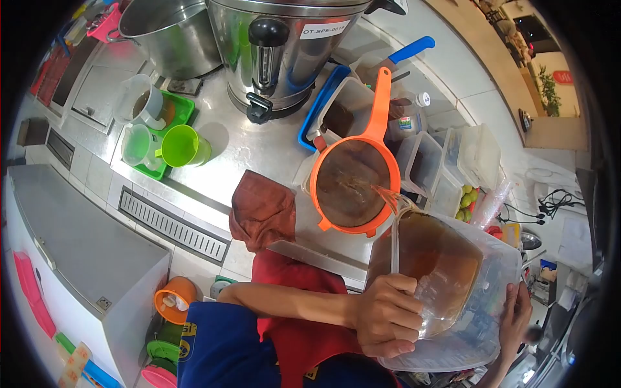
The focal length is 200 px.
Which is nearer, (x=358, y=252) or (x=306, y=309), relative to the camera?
(x=306, y=309)

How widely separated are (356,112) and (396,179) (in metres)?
0.220

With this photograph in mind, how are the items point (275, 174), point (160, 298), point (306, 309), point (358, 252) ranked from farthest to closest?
point (160, 298) > point (358, 252) > point (275, 174) > point (306, 309)

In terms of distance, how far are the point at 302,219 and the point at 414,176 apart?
33.6 cm

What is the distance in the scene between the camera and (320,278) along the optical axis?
0.537 m

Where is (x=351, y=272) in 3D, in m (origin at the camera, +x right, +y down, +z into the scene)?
(0.138, 0.191, 0.583)

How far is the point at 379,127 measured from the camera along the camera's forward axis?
317 millimetres

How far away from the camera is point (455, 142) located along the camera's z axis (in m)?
0.426

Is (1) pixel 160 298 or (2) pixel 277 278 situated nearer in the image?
(2) pixel 277 278

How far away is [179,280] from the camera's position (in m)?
1.339

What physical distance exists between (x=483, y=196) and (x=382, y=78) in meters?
0.689

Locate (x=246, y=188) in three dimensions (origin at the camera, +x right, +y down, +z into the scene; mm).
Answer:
(-156, -55, 496)

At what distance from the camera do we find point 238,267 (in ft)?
4.807

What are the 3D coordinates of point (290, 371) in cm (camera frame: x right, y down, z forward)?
(-2.0, 19.3, 17.9)

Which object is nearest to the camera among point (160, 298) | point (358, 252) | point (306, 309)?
point (306, 309)

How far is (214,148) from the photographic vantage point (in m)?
0.463

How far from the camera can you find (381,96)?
301 mm

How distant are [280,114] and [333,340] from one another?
0.504 m

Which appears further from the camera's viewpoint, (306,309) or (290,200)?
(290,200)

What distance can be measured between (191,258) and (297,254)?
123.7 cm

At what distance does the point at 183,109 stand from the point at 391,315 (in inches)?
24.96

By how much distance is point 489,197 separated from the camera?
550 millimetres

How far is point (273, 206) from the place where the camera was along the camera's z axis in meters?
0.516
